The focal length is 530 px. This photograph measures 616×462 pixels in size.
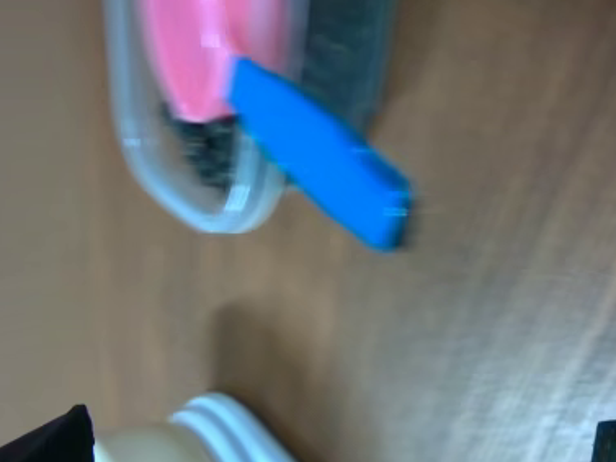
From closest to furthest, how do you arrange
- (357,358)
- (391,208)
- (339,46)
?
(391,208) < (339,46) < (357,358)

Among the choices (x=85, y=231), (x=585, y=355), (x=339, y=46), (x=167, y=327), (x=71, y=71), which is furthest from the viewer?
(x=85, y=231)

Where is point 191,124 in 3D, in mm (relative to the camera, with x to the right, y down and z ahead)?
(-52, -48, 250)

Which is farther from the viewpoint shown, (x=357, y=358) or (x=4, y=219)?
(x=4, y=219)

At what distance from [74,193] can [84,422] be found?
1.701 ft

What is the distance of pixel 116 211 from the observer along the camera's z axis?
1.702ft

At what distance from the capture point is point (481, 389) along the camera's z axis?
0.717ft

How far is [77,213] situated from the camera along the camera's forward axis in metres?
0.58

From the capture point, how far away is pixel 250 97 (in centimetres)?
16.5

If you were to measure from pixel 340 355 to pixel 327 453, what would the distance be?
73mm

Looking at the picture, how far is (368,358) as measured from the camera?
0.27 meters

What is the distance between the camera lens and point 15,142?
515 mm

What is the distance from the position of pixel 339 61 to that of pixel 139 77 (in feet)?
0.34

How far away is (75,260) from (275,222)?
1.210 feet

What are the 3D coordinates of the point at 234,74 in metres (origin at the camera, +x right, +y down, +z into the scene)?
(-0.023, -0.049, 0.171)

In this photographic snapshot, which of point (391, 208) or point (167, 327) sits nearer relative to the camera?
point (391, 208)

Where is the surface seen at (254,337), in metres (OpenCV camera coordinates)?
(-0.035, 0.072, 0.360)

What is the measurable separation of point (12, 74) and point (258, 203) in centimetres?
39.9

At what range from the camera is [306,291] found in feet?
1.00

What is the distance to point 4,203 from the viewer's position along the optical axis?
53.0 centimetres

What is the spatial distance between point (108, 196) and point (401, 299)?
37.5cm

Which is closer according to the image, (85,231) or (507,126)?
(507,126)

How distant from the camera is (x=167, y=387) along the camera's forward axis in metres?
0.51
